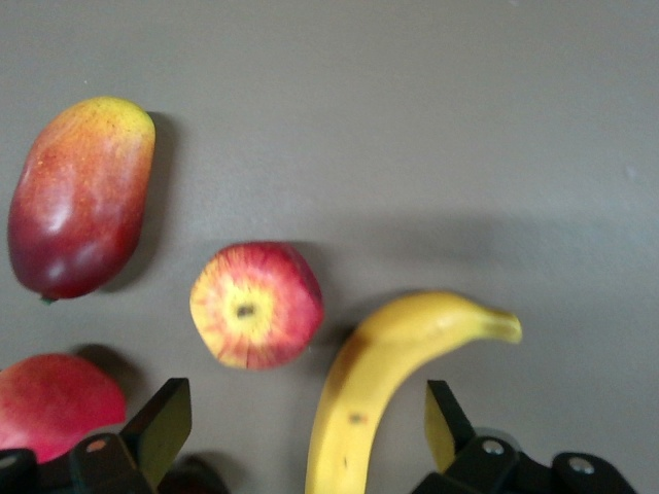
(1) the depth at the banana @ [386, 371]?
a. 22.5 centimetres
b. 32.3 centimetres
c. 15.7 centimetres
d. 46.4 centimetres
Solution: a.
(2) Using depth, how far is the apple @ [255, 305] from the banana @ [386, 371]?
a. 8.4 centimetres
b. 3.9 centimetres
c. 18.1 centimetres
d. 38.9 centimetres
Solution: a.
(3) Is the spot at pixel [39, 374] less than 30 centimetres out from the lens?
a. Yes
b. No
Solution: a.
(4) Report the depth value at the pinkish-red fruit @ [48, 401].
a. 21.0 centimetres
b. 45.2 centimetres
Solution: a.
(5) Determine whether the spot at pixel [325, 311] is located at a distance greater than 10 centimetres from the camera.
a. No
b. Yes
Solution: b.
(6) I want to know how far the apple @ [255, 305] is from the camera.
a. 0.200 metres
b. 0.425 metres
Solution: a.
